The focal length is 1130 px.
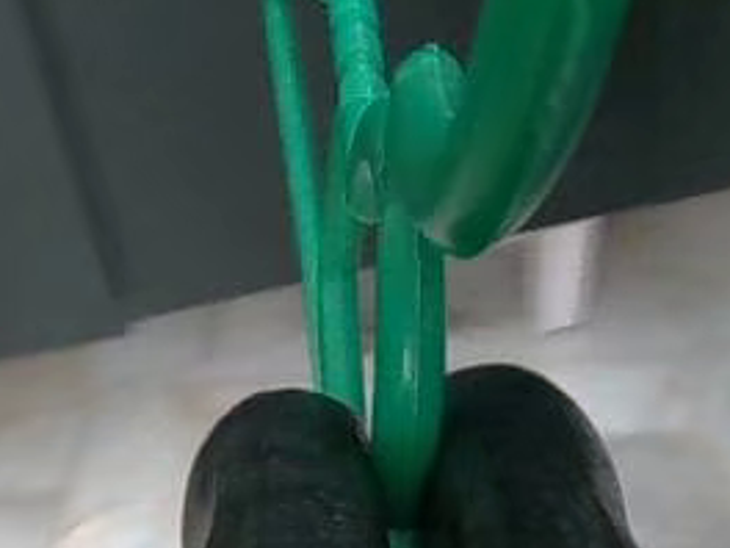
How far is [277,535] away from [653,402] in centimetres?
92.3

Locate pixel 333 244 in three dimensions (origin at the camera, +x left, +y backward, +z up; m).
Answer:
(0.004, -0.124, 0.003)

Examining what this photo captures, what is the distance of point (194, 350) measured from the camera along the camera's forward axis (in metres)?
1.02

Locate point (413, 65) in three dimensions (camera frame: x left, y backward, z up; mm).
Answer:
(-3, -79, 14)

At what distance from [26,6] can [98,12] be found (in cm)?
3.6

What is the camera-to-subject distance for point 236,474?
0.258 feet

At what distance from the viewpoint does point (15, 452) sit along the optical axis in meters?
0.96

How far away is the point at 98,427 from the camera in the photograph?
97.2 cm

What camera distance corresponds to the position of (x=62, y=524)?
90.8 cm

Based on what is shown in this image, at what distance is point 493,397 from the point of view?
0.283 feet

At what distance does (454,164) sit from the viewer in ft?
0.22

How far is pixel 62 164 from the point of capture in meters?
0.65

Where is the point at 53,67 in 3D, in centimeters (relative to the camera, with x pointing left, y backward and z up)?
(16.5, -59.7, 10.8)

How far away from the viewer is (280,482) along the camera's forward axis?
7.5 cm
